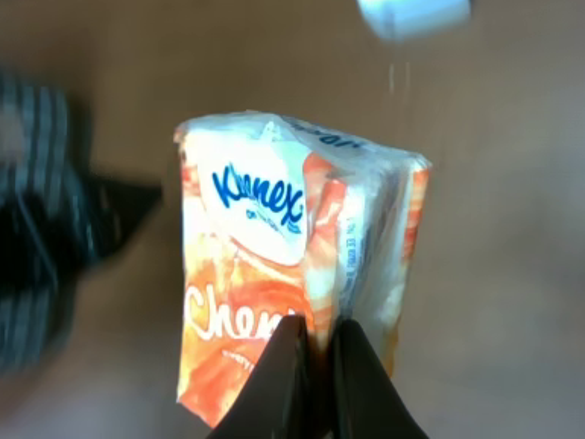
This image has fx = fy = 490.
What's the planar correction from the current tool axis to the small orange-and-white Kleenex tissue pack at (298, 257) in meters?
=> 0.005 left, then 0.018 up
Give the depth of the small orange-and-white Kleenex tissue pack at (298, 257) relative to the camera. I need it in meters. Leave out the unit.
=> 0.090
